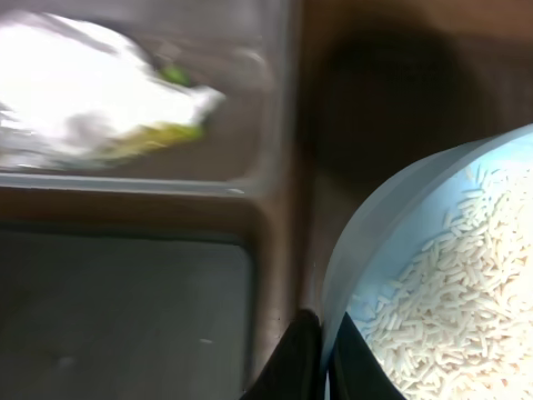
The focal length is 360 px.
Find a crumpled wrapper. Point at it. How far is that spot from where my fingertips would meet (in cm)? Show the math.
Where the fingertips would meet: pixel (314, 328), depth: about 9.5 cm
Crumpled wrapper: pixel (71, 77), depth: about 22.7 cm
Ahead = object depth - fingertip depth = 22.7 - 9.5 = 13.2 cm
Right of the fingertips: about -15.6 cm
Down from the fingertips: about -11.2 cm
Distance = sqrt(ahead^2 + right^2 + down^2) = sqrt(13.2^2 + (-15.6)^2 + (-11.2)^2) = 23.3 cm
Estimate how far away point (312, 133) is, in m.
0.262
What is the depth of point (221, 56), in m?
0.263
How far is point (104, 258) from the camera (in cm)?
24.9
